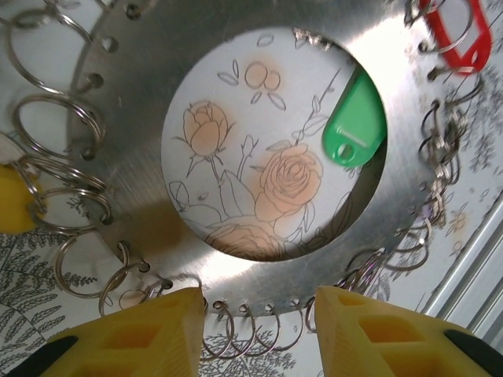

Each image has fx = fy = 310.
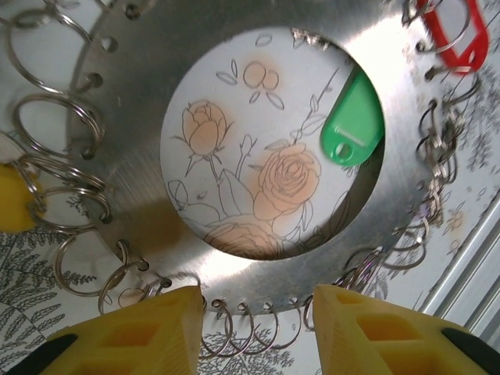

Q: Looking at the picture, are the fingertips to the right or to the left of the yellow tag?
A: right
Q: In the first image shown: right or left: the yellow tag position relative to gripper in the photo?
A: left
